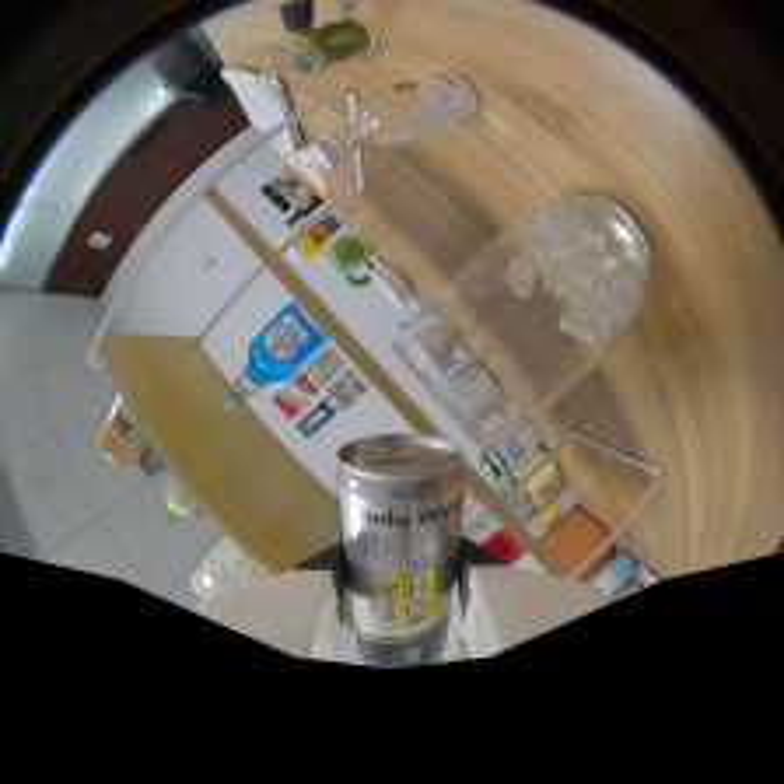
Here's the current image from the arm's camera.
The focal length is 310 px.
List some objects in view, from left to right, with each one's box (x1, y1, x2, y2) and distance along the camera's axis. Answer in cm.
1. clear plastic bottle: [192, 539, 270, 598]; 22.0 cm
2. blue bottle: [220, 301, 326, 413]; 19.6 cm
3. clear plastic bottle: [396, 196, 648, 444]; 9.0 cm
4. brown box: [539, 508, 616, 581]; 60.4 cm

